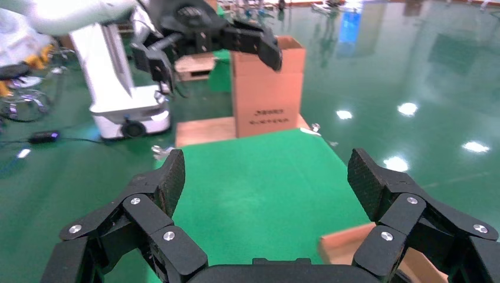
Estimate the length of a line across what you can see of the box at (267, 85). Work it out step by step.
Real size ~ 41.9 cm
Edges: (232, 87), (302, 85)
Size in pixels = sqrt((302 - 232)**2 + (87 - 85)**2) = 70 px
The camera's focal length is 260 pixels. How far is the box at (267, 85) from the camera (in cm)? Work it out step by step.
Depth = focal length * real size / size in pixels = 260 * 41.9 / 70 = 155.6 cm
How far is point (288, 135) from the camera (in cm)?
96.5
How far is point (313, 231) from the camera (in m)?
0.621
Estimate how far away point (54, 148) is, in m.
2.259
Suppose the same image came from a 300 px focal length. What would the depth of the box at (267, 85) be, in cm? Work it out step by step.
Depth = focal length * real size / size in pixels = 300 * 41.9 / 70 = 179.6 cm
